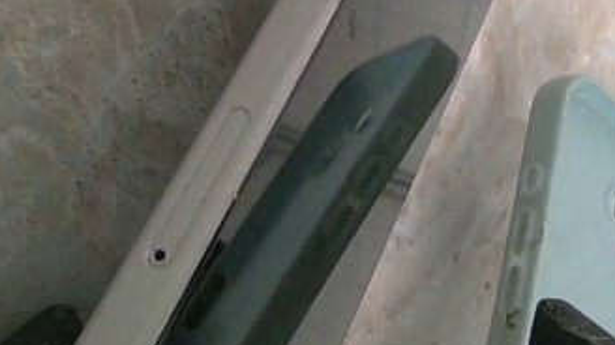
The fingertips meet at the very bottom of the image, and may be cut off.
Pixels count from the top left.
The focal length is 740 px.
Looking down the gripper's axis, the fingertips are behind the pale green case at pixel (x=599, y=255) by 3 inches.
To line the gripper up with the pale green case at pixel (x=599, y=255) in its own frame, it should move 3 inches right and 2 inches down.
